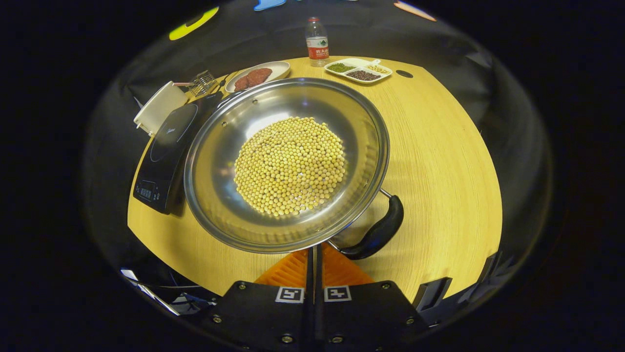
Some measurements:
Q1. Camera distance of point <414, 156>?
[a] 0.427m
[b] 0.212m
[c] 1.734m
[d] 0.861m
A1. [b] 0.212m

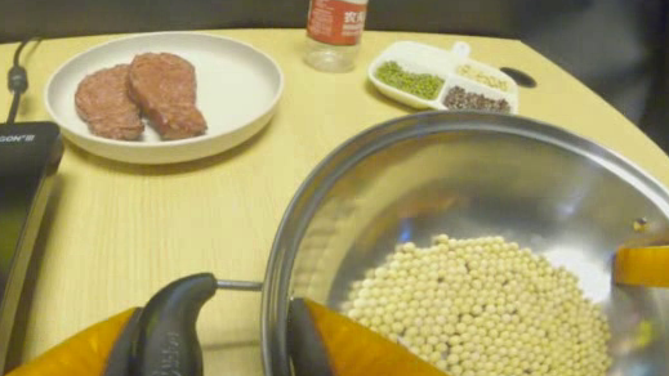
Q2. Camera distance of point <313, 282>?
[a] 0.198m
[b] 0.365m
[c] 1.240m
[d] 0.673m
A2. [a] 0.198m

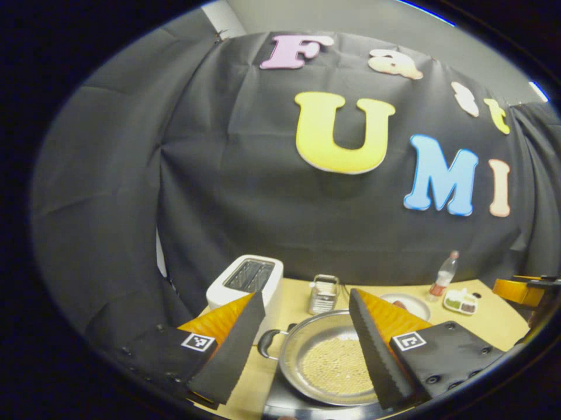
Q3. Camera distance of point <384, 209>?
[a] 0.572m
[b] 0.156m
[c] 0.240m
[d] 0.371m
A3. [a] 0.572m

